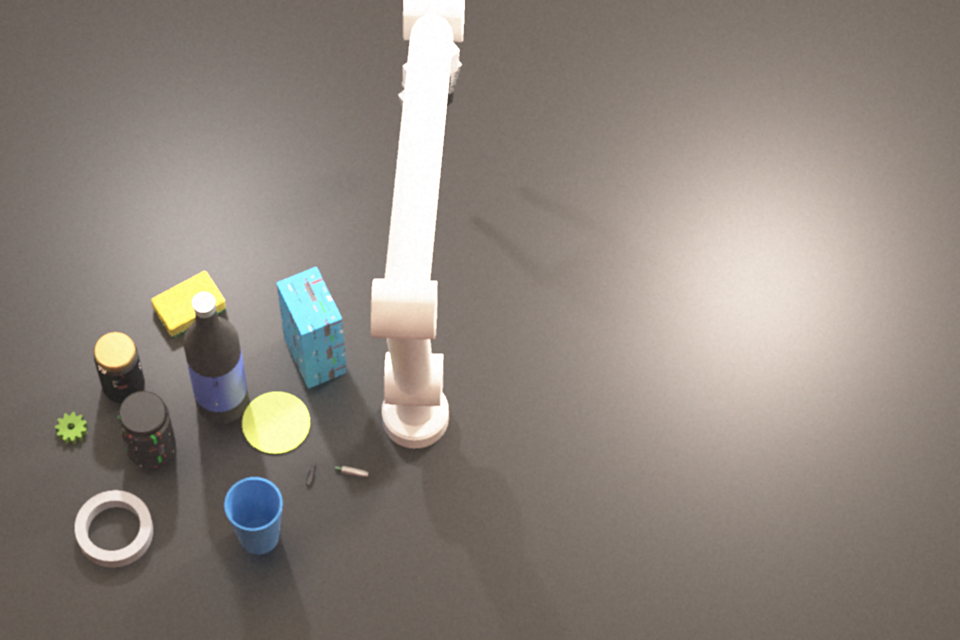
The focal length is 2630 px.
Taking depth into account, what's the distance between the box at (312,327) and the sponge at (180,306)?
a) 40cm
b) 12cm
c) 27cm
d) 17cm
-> c)
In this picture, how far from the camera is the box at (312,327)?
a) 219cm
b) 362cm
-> b)
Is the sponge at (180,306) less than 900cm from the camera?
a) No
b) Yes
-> b)
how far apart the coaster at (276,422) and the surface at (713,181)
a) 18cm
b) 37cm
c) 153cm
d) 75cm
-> d)
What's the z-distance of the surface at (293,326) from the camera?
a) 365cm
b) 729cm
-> a)
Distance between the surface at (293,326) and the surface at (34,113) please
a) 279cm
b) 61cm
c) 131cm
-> b)
